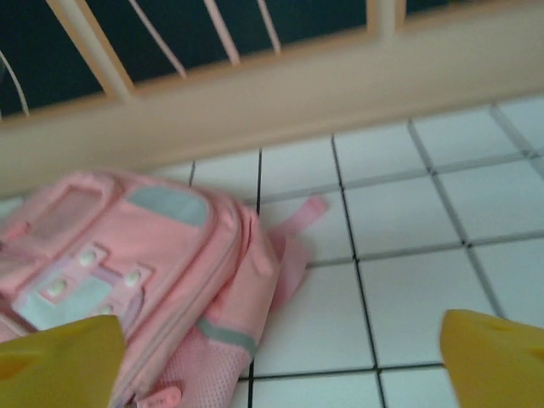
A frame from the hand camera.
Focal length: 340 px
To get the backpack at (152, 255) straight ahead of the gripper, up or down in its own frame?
down

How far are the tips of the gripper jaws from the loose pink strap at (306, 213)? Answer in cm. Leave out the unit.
28.3

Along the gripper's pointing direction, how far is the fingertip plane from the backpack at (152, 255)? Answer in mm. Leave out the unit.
176

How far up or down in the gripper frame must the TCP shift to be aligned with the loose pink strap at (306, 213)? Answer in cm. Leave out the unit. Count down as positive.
10.0

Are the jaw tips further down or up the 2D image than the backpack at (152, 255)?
Down

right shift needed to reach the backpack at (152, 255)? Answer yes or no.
No

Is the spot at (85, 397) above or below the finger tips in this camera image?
Below

